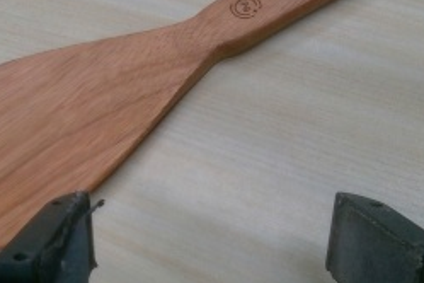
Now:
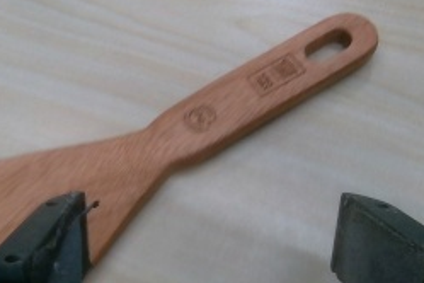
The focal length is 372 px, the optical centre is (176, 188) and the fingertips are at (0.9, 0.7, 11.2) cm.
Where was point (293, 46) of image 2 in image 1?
out of view
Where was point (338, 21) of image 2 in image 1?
out of view
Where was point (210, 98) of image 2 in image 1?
out of view
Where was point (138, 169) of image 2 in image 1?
[187, 53]
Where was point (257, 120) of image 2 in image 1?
[301, 8]
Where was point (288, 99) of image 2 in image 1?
out of view
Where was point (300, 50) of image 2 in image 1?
out of view
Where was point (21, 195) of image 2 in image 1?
[73, 79]
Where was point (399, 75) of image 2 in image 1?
out of view
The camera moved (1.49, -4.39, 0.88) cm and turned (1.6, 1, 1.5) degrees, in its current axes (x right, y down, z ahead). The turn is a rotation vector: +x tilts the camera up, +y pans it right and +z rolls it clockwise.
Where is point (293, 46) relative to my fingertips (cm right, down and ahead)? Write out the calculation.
Same point in image 1: out of view, so can't triangulate
Depth by eye ≈ 15.2 cm
Right of the camera = (x - centre x) × depth / focal length = (293 - 176) × 15.2 / 372 = 4.8 cm
Down from the camera = (y - centre y) × depth / focal length = (46 - 188) × 15.2 / 372 = -5.8 cm
From the fingertips = (right, down, depth) - fingertips = (4.8, -5.8, 15.2) - (0.9, 0.7, 11.2) = (3.9, -6.5, 4.0) cm
Between the fingers? no
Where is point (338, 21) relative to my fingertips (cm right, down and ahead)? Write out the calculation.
Same point in image 1: out of view, so can't triangulate
Depth by eye ≈ 15.4 cm
Right of the camera = (x - centre x) × depth / focal length = (338 - 176) × 15.4 / 372 = 6.7 cm
Down from the camera = (y - centre y) × depth / focal length = (21 - 188) × 15.4 / 372 = -6.9 cm
From the fingertips = (right, down, depth) - fingertips = (6.7, -6.9, 15.4) - (0.9, 0.7, 11.2) = (5.8, -7.6, 4.2) cm
Between the fingers? no
